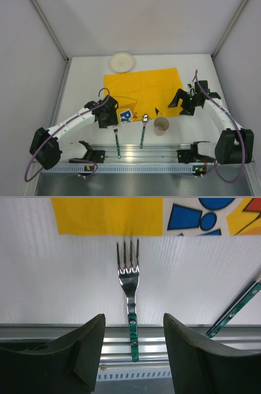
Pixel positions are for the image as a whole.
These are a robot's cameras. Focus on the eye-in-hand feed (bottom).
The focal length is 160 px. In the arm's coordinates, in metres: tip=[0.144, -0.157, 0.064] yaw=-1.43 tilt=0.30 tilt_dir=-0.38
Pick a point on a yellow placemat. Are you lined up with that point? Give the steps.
Yellow placemat: at (110, 214)
Spot straight below the gripper: (127, 288)
Offset right in the picture ≈ -0.013 m
Offset up in the picture ≈ 0.080 m
Picture right, in the arm's axes = (cos(yaw), sin(yaw)) = (cos(-1.43), sin(-1.43)) = (0.140, -0.990)
Picture up, in the arm's axes = (-sin(yaw), cos(yaw)) = (0.990, 0.140)
Move = offset right * picture right + offset up * picture up = -0.013 * (0.140, -0.990) + 0.080 * (0.990, 0.140) = (0.077, 0.024) m
Target = tip + move = (0.144, -0.157) + (0.077, 0.024) = (0.221, -0.133) m
Distance to move = sqrt(0.077^2 + 0.024^2) = 0.081 m
Lined up (within 0.02 m)? 0.081 >= 0.02, so no
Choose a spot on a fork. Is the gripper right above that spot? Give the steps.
Fork: at (130, 279)
Spot straight below the gripper: (127, 288)
Offset right in the picture ≈ 0.004 m
Offset up in the picture ≈ 0.011 m
Picture right, in the arm's axes = (cos(yaw), sin(yaw)) = (cos(-1.43), sin(-1.43)) = (0.140, -0.990)
Picture up, in the arm's axes = (-sin(yaw), cos(yaw)) = (0.990, 0.140)
Move = offset right * picture right + offset up * picture up = 0.004 * (0.140, -0.990) + 0.011 * (0.990, 0.140) = (0.011, -0.002) m
Target = tip + move = (0.144, -0.157) + (0.011, -0.002) = (0.155, -0.159) m
Distance to move = sqrt(0.011^2 + (-0.002)^2) = 0.011 m
Lined up (within 0.02 m)? 0.011 < 0.02, so yes
